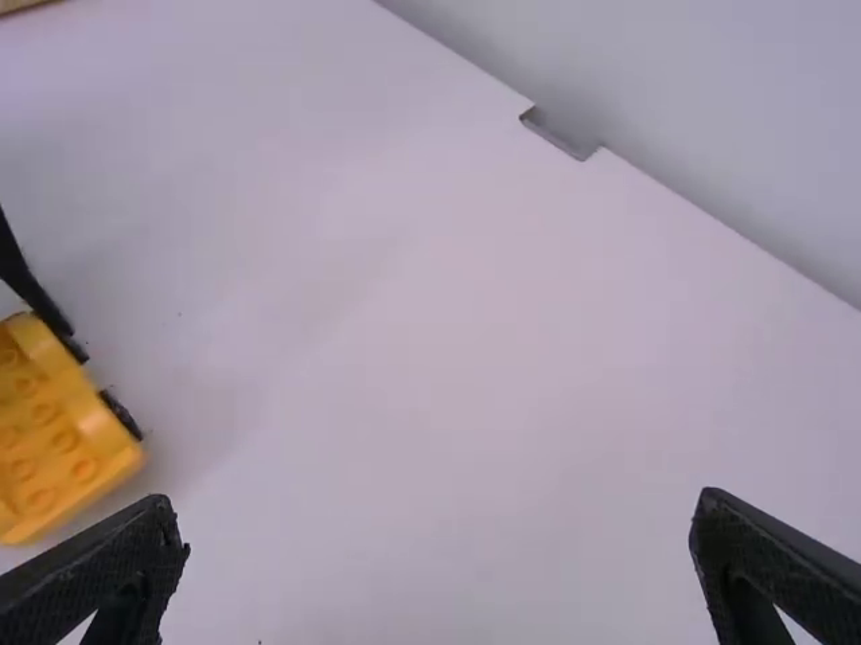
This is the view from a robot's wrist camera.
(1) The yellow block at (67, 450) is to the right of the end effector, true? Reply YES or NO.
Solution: NO
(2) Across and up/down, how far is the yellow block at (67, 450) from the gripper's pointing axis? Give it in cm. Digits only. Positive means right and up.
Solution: -15.5, -7.0
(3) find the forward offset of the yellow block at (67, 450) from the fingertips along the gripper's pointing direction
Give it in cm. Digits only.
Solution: 10.5
